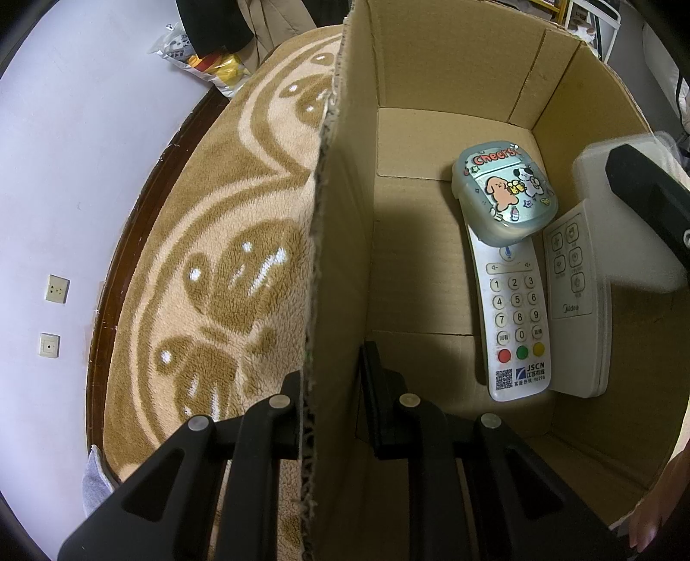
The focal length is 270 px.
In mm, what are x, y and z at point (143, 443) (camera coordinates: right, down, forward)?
(-197, 162, 171)

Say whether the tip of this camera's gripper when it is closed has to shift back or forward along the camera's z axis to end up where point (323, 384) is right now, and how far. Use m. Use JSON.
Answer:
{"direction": "back", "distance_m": 0.073}

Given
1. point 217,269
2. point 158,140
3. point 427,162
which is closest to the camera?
point 427,162

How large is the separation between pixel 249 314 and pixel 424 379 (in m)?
0.123

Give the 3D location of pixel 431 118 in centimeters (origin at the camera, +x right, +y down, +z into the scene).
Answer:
(6.8, -12.5, 16.7)

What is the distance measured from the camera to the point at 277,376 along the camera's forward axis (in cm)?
15.8

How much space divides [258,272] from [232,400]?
0.094m

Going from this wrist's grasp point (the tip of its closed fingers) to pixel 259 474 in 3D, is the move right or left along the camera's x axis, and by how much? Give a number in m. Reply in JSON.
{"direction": "left", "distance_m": 0.019}

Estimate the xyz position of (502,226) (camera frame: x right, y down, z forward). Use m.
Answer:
(0.077, -0.027, 0.109)

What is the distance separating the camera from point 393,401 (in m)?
0.080

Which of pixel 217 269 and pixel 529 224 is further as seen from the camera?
pixel 217 269

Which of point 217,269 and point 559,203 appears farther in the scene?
point 217,269

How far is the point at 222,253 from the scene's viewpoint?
19.7cm

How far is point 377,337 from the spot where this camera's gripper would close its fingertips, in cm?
2.3

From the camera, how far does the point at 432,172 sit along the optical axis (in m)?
0.158

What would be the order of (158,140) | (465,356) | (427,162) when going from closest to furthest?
(465,356), (427,162), (158,140)

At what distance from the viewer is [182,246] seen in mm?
208

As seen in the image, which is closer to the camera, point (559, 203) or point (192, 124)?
point (559, 203)

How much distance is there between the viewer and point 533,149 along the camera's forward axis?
0.485ft

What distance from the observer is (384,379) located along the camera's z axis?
90mm

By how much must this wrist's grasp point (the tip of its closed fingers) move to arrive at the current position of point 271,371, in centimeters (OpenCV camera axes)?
(-4.5, 2.3, 3.0)

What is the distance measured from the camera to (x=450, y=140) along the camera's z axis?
0.527ft

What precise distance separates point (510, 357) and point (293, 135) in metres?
0.237

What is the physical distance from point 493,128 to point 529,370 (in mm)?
174

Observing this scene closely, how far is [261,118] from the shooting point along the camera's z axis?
230 mm

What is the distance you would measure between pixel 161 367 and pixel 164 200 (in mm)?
931

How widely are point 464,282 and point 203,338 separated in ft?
0.612
